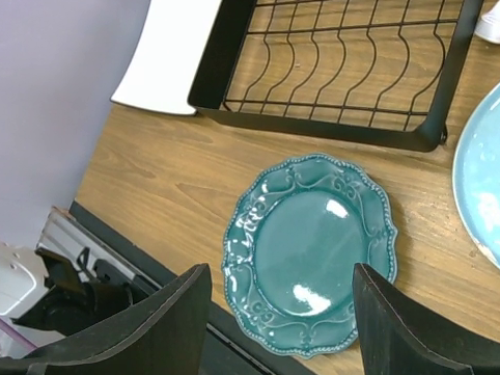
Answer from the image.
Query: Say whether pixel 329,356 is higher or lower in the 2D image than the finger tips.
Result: lower
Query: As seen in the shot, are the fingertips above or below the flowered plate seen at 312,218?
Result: below
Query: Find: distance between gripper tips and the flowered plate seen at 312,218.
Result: about 27.8 centimeters
